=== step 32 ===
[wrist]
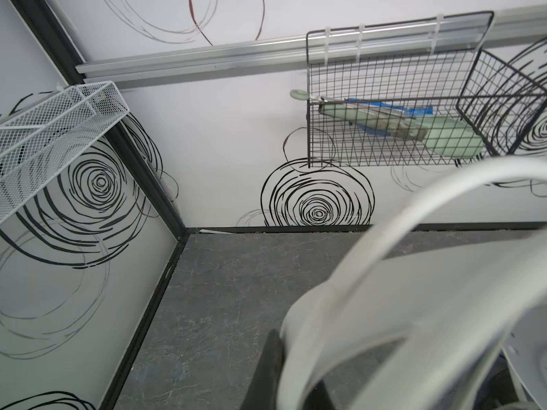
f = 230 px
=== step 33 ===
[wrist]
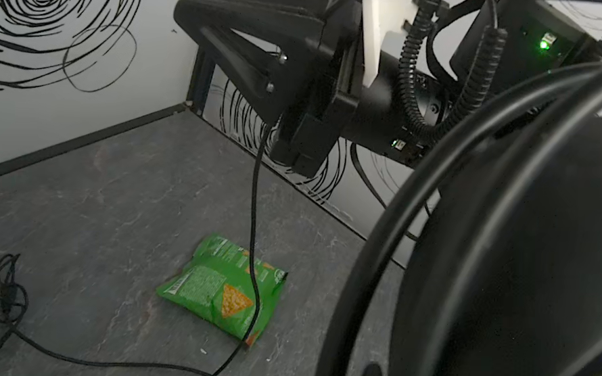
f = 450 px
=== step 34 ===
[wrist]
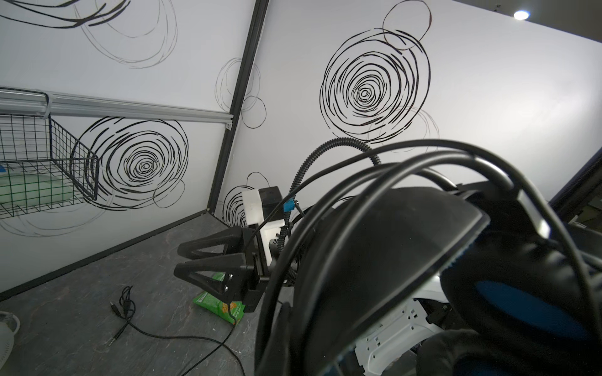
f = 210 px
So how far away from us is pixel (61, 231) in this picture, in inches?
21.3 inches
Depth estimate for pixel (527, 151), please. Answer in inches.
21.2 inches
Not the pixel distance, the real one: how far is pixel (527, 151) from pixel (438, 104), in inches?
9.3 inches
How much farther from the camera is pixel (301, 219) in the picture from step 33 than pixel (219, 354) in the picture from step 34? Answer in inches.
13.0 inches
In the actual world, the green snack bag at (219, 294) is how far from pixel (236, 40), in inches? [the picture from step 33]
17.8 inches
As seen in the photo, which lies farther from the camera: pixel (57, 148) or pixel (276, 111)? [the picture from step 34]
pixel (276, 111)
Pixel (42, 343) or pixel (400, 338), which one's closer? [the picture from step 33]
pixel (400, 338)
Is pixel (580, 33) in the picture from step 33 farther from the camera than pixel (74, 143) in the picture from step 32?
nope
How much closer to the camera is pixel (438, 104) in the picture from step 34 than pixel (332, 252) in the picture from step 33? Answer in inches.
9.2 inches
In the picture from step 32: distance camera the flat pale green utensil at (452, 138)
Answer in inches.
10.8 inches
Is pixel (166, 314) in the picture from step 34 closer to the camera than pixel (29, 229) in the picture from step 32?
nope
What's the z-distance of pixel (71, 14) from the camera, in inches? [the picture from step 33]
28.6 inches
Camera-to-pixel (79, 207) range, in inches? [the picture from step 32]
18.4 inches
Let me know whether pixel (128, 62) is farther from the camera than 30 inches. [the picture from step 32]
nope
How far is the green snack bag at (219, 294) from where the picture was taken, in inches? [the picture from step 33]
26.0 inches
